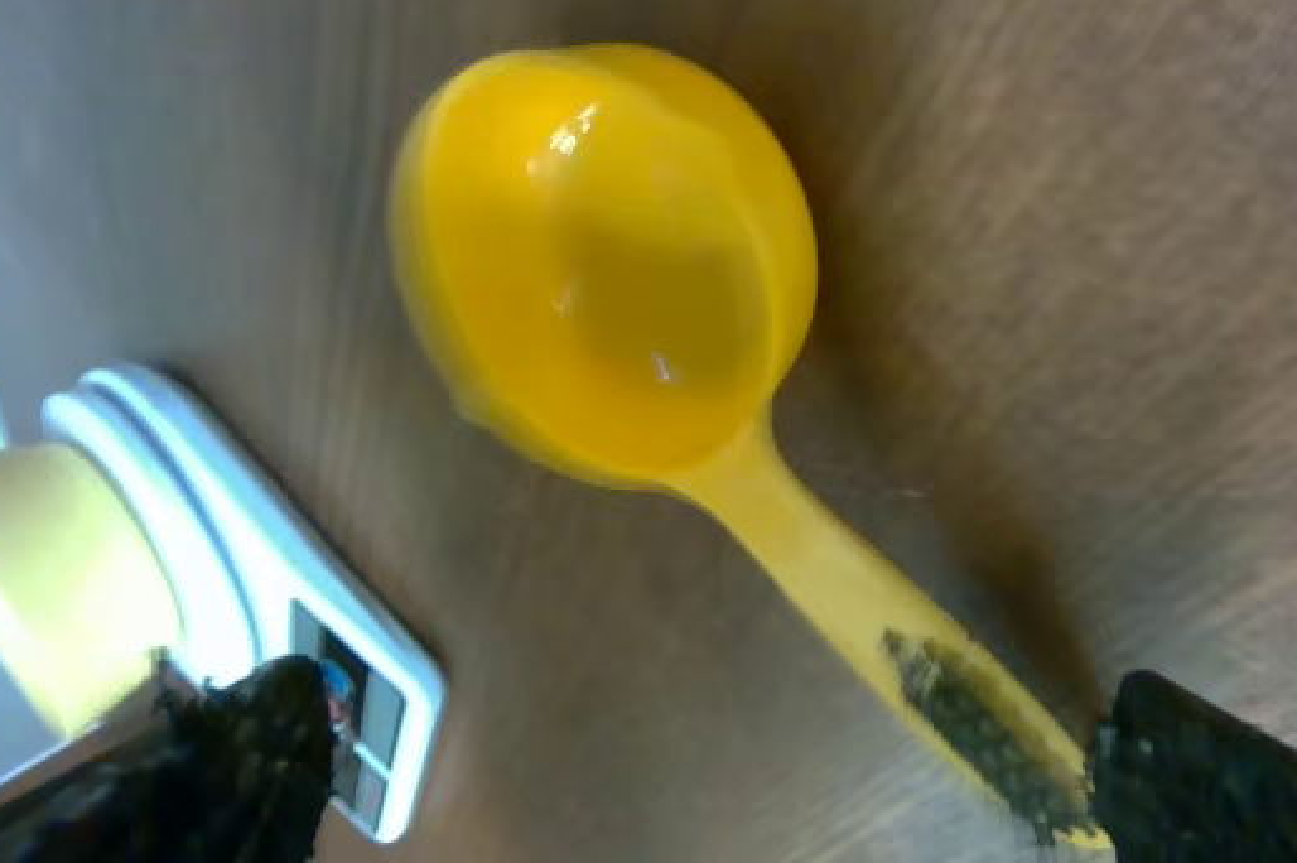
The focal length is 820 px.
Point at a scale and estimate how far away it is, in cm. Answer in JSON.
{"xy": [273, 601], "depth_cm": 29.5}
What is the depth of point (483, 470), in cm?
21.6
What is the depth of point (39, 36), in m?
0.290
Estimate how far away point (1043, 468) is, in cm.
12.1
